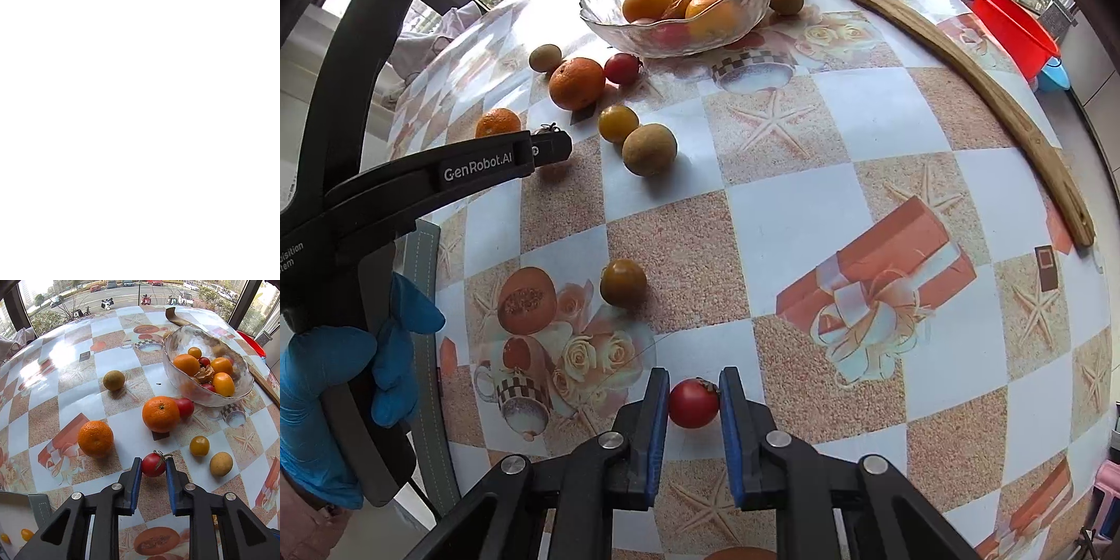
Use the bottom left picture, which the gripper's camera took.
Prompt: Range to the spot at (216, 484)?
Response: 4.8 inches.

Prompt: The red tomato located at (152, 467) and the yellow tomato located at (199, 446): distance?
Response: 2.1 inches.

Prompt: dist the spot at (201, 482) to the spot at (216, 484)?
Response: 0.8 inches.

